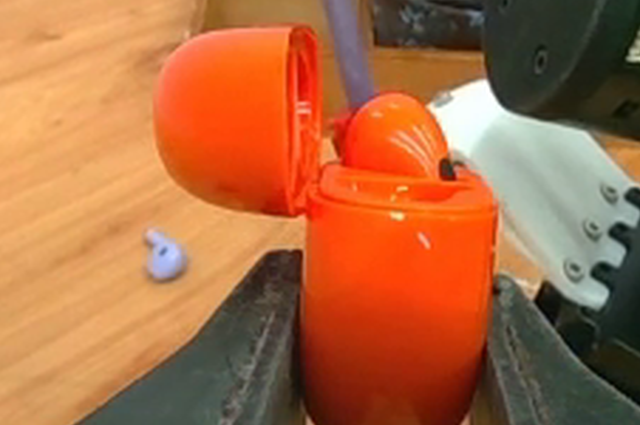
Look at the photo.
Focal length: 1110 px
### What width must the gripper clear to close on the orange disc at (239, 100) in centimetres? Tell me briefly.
Edge to edge, the orange disc at (239, 100) spans 1.7 centimeters.

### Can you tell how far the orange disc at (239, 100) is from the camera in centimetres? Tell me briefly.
Measured from the camera, the orange disc at (239, 100) is 11.2 centimeters away.

